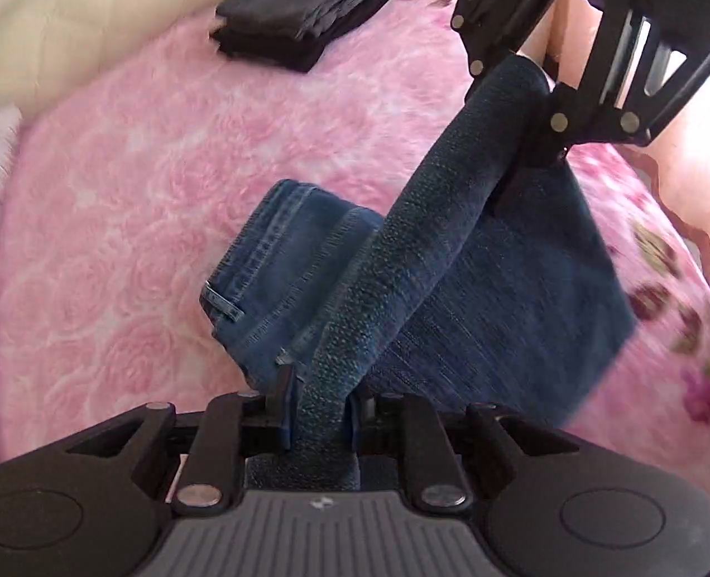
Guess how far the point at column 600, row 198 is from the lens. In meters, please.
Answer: Approx. 0.401 m
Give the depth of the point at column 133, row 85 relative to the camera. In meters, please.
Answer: Approx. 0.703 m
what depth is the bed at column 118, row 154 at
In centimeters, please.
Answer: Approx. 61.9 cm
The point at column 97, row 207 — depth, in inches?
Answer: Approx. 22.9 in
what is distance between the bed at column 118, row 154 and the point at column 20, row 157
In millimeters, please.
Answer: Approx. 376 mm
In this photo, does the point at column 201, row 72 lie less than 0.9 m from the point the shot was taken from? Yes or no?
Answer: Yes
